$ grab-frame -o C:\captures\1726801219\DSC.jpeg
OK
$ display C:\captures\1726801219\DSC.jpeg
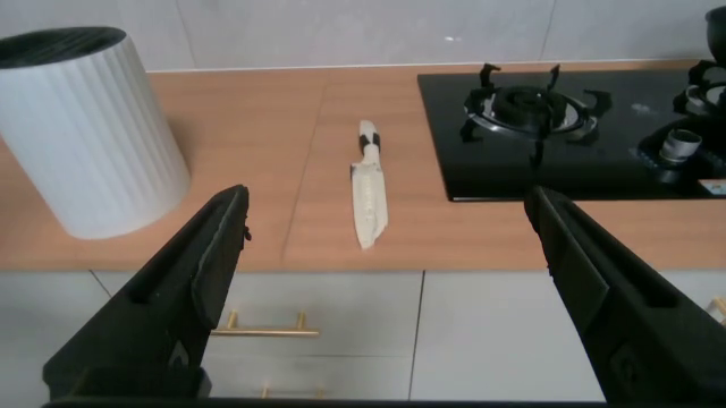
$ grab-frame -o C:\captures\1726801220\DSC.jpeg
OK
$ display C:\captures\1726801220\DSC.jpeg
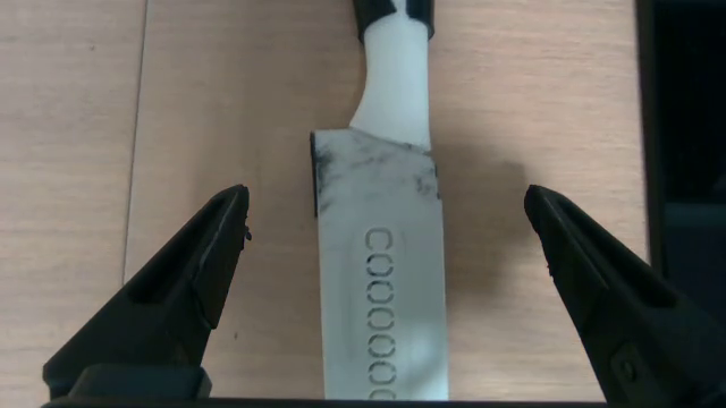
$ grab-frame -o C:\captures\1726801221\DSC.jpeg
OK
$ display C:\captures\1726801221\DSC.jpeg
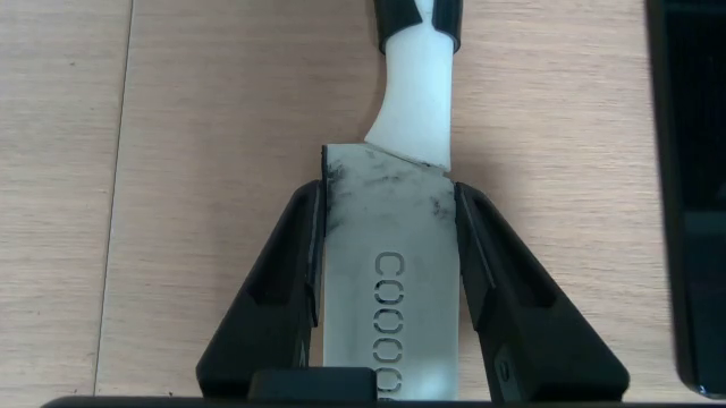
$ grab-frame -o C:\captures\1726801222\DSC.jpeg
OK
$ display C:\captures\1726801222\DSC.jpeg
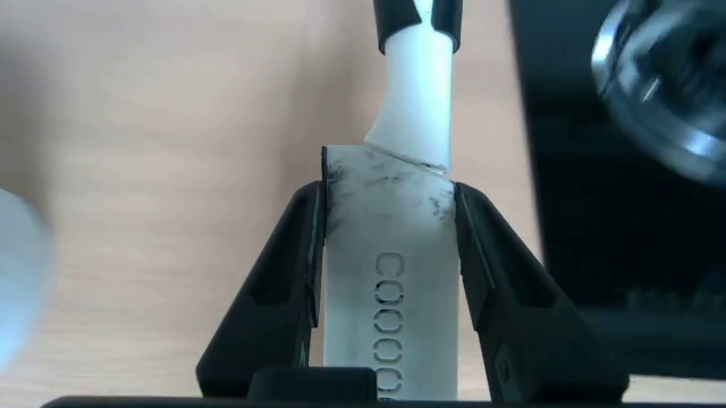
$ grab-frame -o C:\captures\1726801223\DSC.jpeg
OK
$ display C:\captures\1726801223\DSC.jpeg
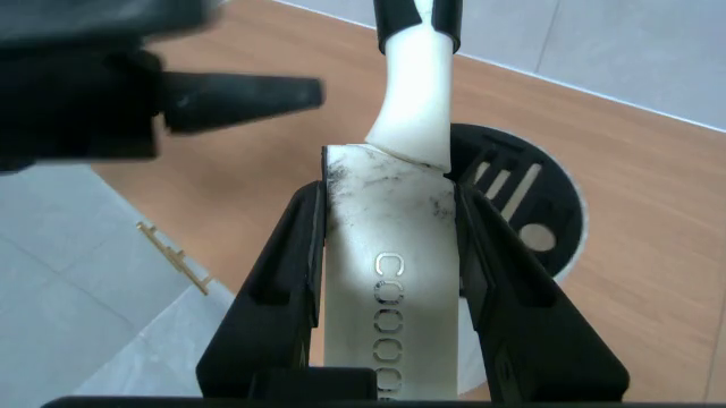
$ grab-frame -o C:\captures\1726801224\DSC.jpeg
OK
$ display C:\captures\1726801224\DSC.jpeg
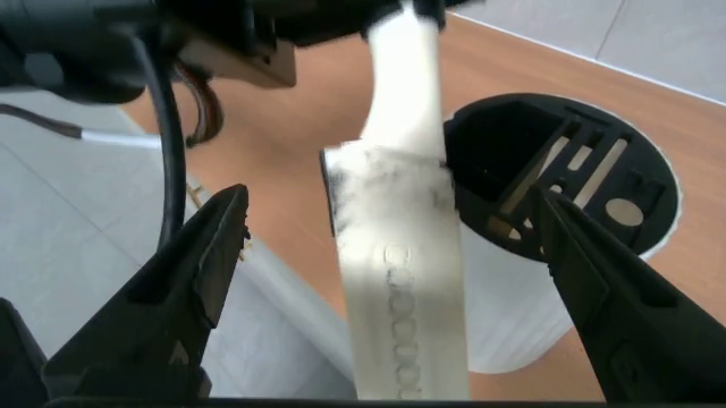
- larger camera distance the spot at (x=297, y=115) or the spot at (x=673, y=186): spot at (x=297, y=115)
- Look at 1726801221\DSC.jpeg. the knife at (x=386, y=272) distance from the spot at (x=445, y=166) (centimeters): 4.4
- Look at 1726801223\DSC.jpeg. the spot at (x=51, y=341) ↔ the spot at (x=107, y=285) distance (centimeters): 19.0
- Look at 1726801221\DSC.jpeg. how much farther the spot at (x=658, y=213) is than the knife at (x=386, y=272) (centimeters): 4.2
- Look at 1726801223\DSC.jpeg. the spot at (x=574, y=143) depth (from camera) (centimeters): 57.8
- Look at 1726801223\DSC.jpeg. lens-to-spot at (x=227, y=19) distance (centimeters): 101.7
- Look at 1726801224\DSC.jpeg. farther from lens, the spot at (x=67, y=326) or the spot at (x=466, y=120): spot at (x=67, y=326)
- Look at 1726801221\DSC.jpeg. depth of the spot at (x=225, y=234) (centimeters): 15.5
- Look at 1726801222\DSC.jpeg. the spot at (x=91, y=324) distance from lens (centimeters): 28.0
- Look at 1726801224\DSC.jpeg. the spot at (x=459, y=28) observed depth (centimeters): 76.8
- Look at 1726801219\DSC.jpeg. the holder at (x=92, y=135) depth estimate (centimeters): 36.3
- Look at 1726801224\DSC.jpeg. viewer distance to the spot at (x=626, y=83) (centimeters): 61.4
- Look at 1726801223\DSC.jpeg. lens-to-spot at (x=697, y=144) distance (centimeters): 55.3
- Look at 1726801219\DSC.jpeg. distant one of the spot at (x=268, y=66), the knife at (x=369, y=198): spot at (x=268, y=66)
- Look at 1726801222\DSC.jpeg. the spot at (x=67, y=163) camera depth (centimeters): 31.6
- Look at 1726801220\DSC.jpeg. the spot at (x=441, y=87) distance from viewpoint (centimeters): 17.3
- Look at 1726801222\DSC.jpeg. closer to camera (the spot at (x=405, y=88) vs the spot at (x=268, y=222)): spot at (x=405, y=88)
